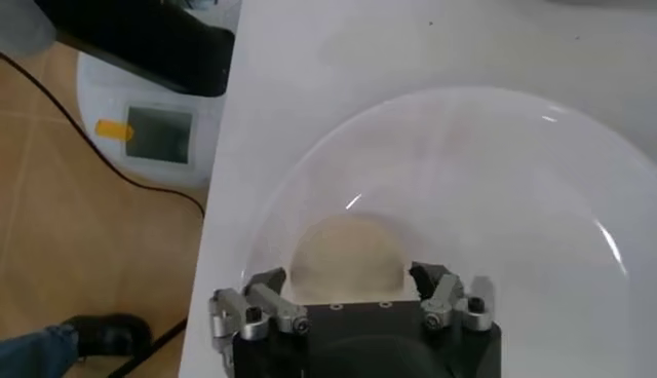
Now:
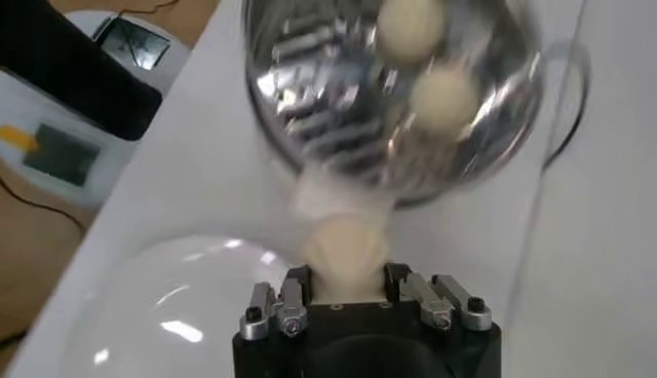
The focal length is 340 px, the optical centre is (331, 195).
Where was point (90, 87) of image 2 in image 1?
[159, 39]
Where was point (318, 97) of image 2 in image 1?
out of view
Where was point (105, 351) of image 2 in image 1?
hidden
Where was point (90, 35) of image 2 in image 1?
out of view
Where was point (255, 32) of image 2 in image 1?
out of view
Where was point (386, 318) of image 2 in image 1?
on the gripper
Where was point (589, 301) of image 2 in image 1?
out of view
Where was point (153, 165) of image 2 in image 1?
[275, 31]
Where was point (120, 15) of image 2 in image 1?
out of view
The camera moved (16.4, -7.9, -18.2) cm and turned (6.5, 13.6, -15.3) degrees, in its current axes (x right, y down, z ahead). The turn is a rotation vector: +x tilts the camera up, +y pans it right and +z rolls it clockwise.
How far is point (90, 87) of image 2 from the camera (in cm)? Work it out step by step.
Match in image 1: (159, 39)
Lens distortion: small
With the camera's turn undone = (159, 39) rotated by (-6.5, -13.6, 15.3) degrees = (107, 11)
Parallax in y = 11 - 87 = -76 px
Pixels from centre = 11 - 195 = -184 px
Depth = (focal length * move down - pixels from centre * move ahead) / parallax = (340 * (-7.9) - (-184) * (-18.2)) / (-76) = (-2686 - 3348.8) / (-76) = -6034.8 / (-76) = 79.4 cm
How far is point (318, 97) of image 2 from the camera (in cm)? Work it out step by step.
Match in image 1: out of view, so can't triangulate
Estimated depth: about 36.4 cm
